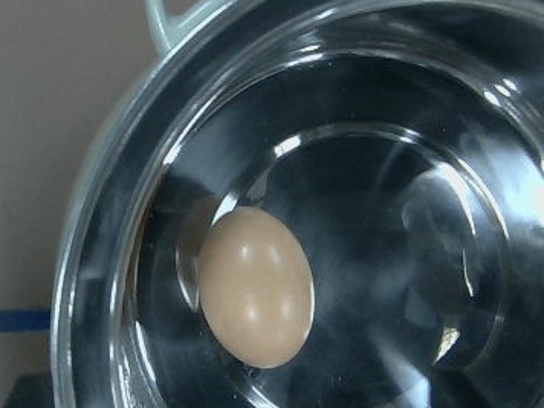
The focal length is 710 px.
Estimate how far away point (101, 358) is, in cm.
21.1
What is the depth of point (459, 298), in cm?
30.5
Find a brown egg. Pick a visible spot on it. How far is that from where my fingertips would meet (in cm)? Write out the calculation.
Where the fingertips would meet: pixel (236, 399), depth ≈ 16.0 cm
Brown egg: pixel (254, 274), depth ≈ 26.8 cm
Ahead = object depth - fingertip depth = 26.8 - 16.0 = 10.8 cm
Right of the fingertips ≈ 1.5 cm
Down from the fingertips ≈ -0.8 cm
Distance = sqrt(ahead^2 + right^2 + down^2) = sqrt(10.8^2 + 1.5^2 + (-0.8)^2) = 10.9 cm
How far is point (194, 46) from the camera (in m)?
0.20
